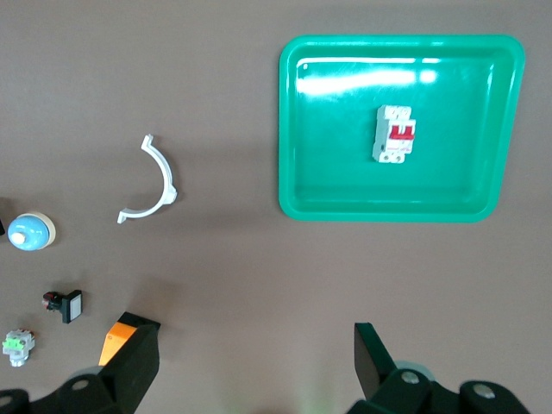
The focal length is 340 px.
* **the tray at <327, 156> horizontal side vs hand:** Right
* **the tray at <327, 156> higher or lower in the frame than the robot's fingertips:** Higher
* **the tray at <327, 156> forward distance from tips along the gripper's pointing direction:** 37 cm
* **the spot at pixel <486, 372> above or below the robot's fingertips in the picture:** Below
